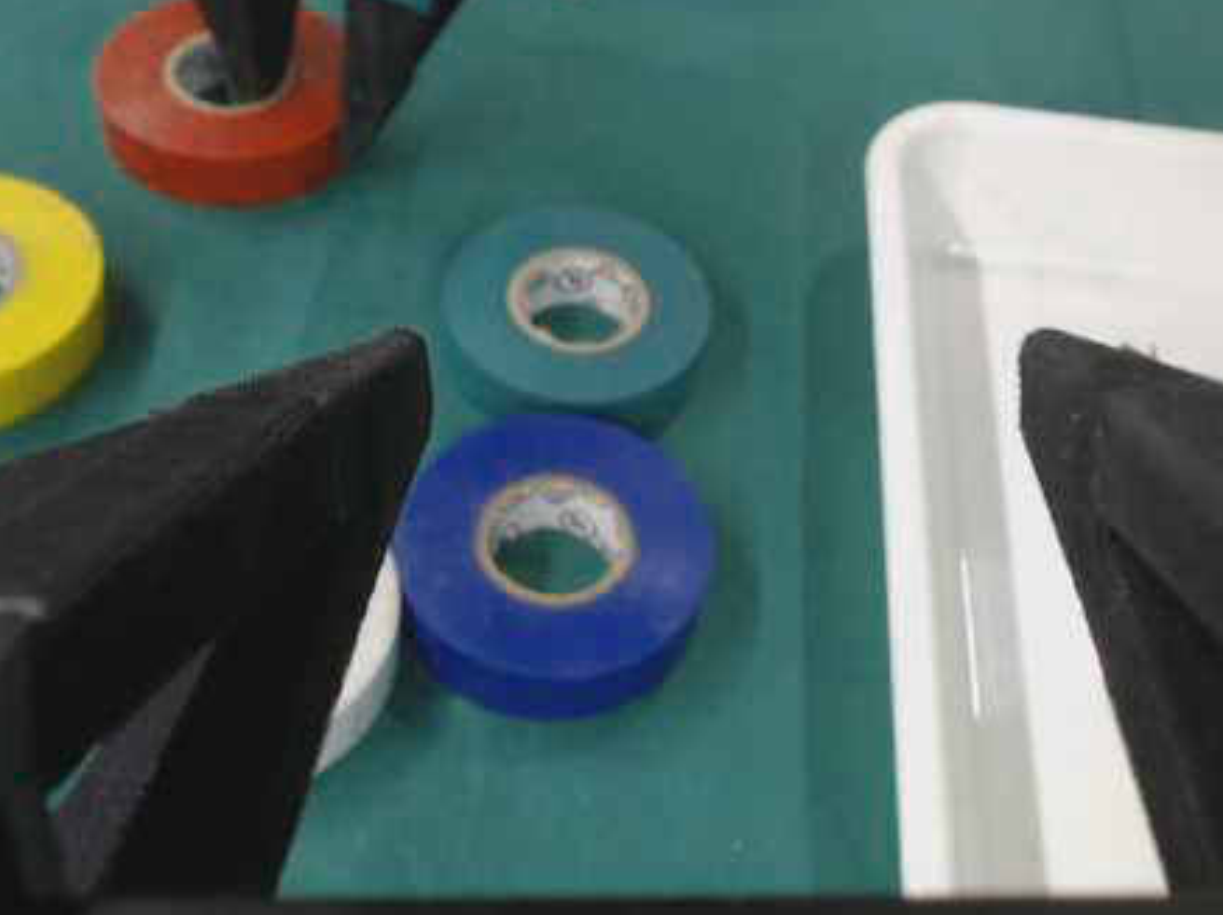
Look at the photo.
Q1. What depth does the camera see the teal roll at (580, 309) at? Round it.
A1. About 49 centimeters from the camera.

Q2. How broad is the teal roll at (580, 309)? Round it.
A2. Maybe 7 centimeters.

